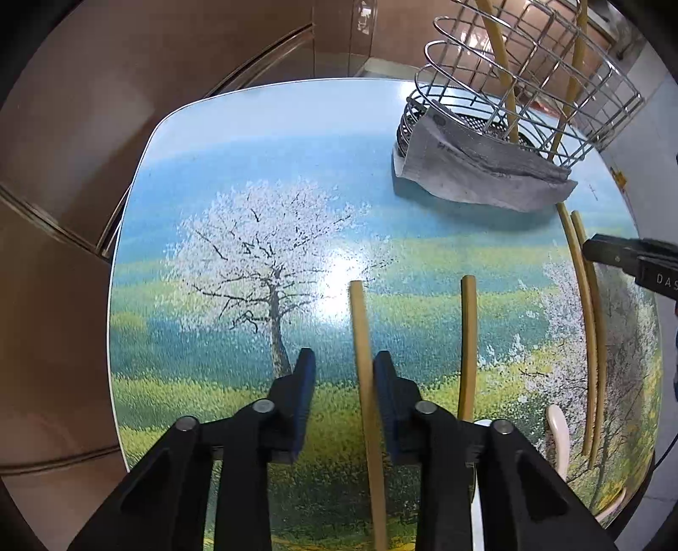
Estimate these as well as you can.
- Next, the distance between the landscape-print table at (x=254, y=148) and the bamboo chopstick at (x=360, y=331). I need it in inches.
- About 5.8 inches, straight-line.
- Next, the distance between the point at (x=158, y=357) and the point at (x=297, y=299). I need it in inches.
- About 3.6 inches, straight-line.
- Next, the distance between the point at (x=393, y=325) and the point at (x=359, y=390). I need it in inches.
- About 1.5 inches, straight-line.
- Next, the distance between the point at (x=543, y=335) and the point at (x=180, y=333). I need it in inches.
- About 9.0 inches, straight-line.
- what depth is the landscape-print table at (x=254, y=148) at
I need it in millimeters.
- Looks like 162 millimeters.
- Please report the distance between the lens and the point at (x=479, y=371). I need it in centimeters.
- Its depth is about 12.9 centimeters.
